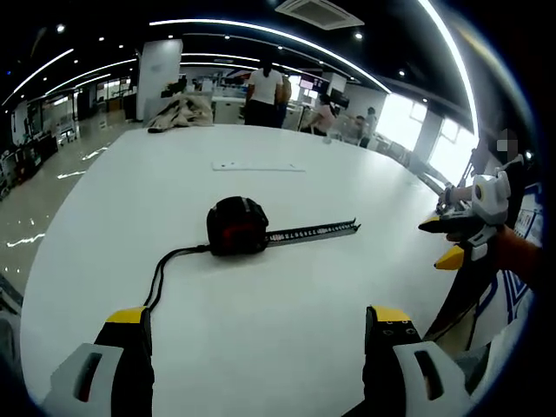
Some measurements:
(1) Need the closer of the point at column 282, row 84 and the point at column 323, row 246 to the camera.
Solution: point at column 323, row 246
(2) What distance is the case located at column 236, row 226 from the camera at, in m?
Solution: 0.24
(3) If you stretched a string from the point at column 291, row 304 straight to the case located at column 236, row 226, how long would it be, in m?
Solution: 0.13
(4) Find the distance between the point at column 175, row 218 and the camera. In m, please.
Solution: 0.31
